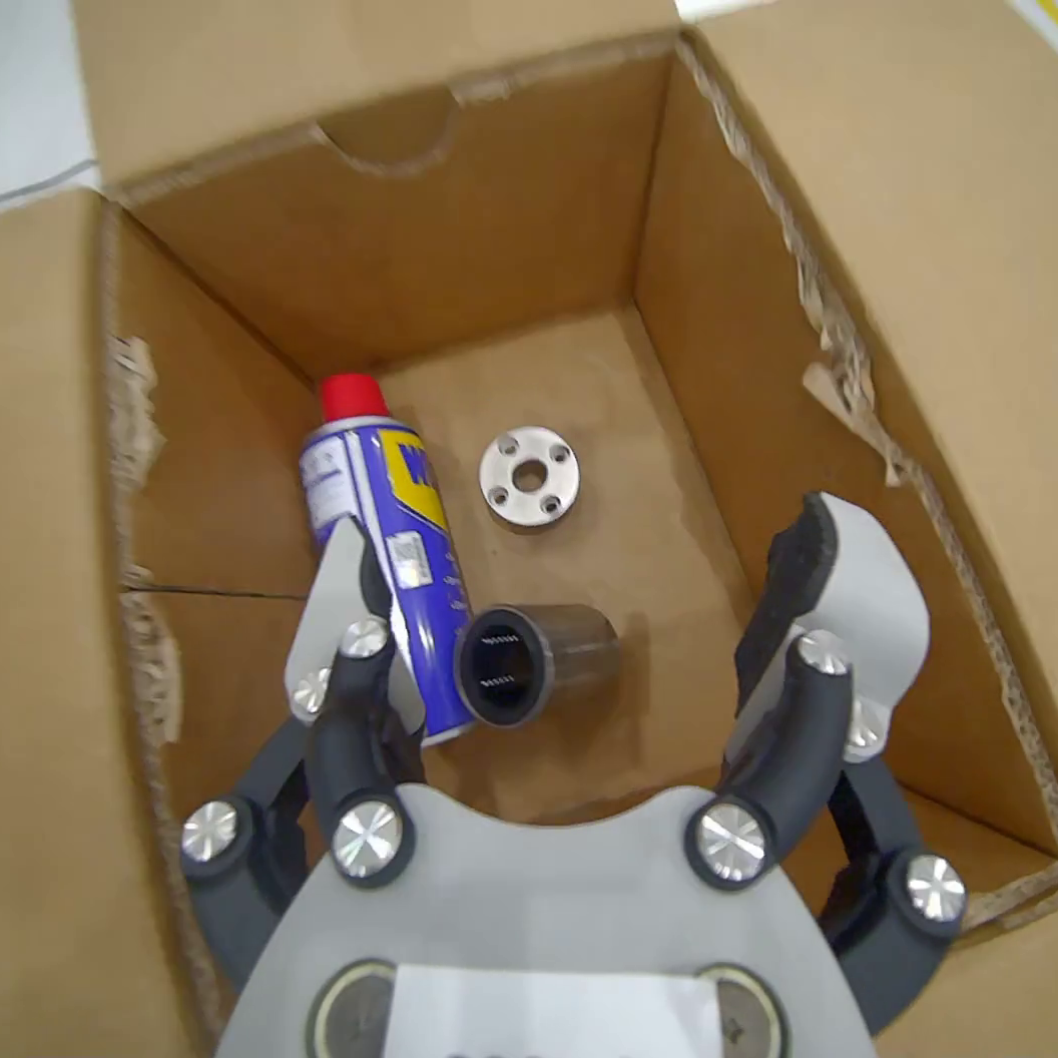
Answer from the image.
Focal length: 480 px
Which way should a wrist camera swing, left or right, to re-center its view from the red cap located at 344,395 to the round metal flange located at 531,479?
right
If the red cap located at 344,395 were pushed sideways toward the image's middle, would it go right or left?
right
